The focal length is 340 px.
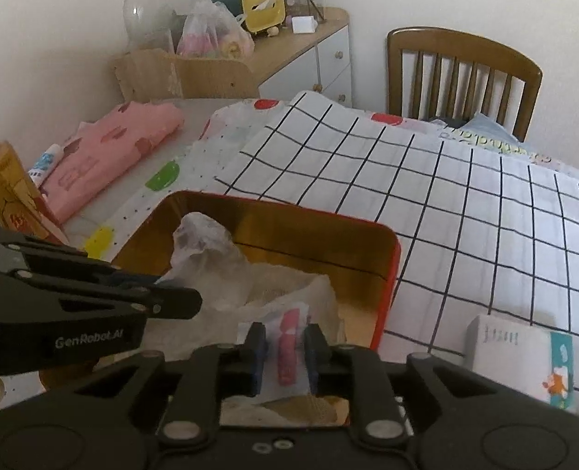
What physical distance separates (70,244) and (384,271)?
1.119ft

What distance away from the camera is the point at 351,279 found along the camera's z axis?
25.9cm

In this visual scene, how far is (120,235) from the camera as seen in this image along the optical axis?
13.39 inches

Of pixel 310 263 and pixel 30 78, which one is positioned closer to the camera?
pixel 310 263

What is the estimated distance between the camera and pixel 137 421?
5.8cm

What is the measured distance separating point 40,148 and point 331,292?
63.3 centimetres

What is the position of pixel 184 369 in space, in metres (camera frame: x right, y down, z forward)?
(-0.027, 0.034, 0.079)

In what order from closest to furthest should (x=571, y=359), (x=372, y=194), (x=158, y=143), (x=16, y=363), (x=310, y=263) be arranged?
(x=16, y=363) → (x=571, y=359) → (x=310, y=263) → (x=372, y=194) → (x=158, y=143)

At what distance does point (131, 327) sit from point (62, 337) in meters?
0.037

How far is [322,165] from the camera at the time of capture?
378 mm

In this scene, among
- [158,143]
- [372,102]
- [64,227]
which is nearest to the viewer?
[64,227]

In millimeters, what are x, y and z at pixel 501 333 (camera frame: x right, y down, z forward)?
(143, 65, 193)

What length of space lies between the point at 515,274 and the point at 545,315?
46mm

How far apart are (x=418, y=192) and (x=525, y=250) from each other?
124 mm

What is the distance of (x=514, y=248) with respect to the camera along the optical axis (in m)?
0.267

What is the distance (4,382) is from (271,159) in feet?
1.227

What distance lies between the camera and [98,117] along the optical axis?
0.632 m

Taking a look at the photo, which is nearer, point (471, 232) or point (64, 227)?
point (471, 232)

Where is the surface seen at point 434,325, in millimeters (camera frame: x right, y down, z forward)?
(106, 65, 230)

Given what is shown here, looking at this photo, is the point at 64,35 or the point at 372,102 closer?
the point at 64,35

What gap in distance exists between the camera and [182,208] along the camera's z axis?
0.914ft

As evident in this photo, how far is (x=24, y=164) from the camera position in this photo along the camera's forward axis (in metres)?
0.503

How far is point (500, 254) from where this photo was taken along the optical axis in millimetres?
265
